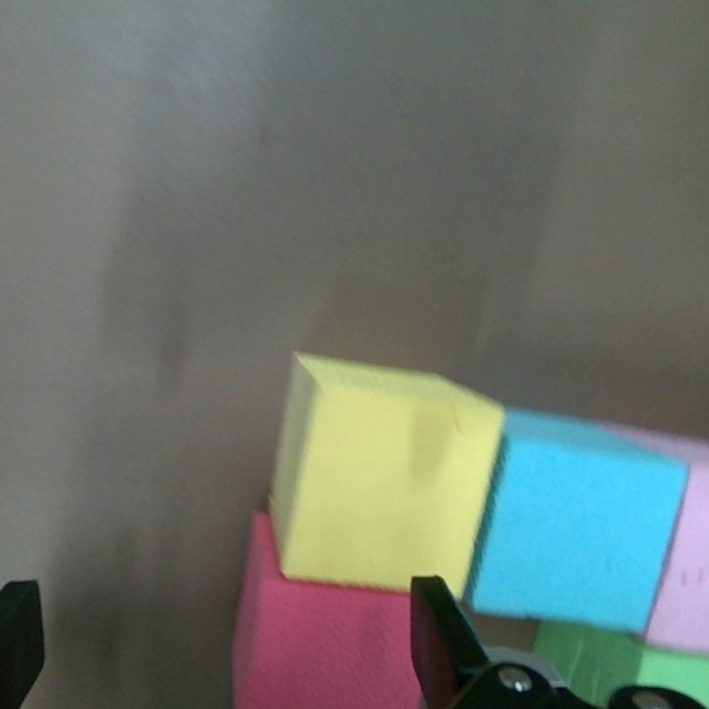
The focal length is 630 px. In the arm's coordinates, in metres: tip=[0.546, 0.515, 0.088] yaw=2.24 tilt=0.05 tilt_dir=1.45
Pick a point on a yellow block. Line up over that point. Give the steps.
Yellow block: pixel (386, 476)
Spot straight below the gripper: (231, 471)
Error right in the picture ~ 0.048 m
Error up in the picture ~ 0.018 m
Picture right, in the arm's axes = (cos(yaw), sin(yaw)) = (cos(2.24), sin(2.24)) = (-0.620, 0.784)
Picture up, in the arm's axes = (-sin(yaw), cos(yaw)) = (-0.784, -0.620)
Move = error right * picture right + error up * picture up = 0.048 * (-0.620, 0.784) + 0.018 * (-0.784, -0.620) = (-0.044, 0.026) m
Target = tip + move = (0.546, 0.515) + (-0.044, 0.026) = (0.502, 0.541) m
Distance to move = sqrt((-0.044)**2 + 0.026**2) = 0.051 m
Lined up already (within 0.02 m)? 0.051 >= 0.02, so no
